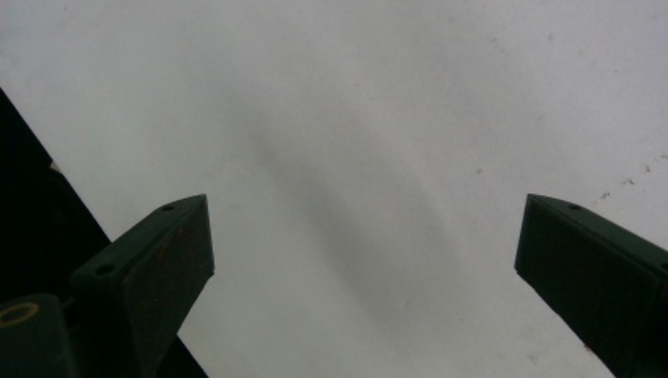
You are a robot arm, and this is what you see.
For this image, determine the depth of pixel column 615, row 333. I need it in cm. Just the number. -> 6.6
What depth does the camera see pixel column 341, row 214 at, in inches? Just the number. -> 6.3
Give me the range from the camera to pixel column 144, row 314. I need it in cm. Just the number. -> 6.3
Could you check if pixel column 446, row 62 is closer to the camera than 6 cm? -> no
